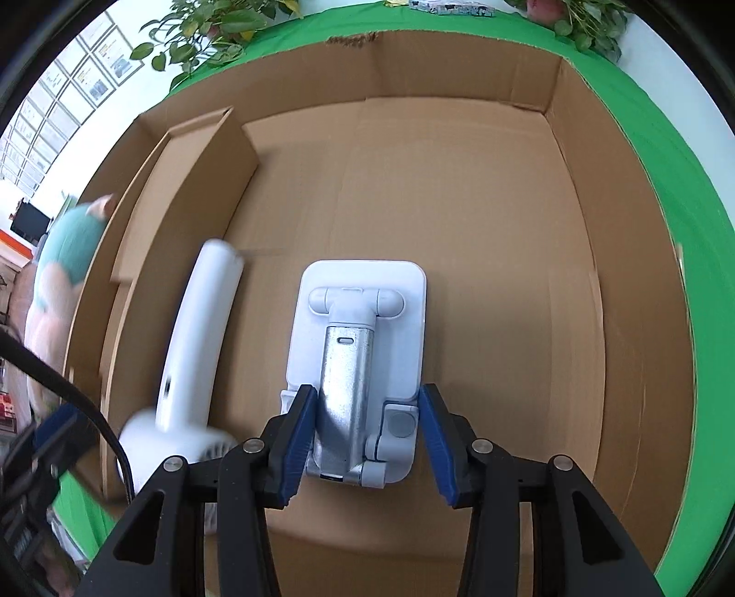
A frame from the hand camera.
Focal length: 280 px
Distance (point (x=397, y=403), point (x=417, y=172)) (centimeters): 17
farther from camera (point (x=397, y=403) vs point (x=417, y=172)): point (x=417, y=172)
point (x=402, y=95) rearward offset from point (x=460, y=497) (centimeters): 15
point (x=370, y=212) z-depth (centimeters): 19
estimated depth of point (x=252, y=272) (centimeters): 19
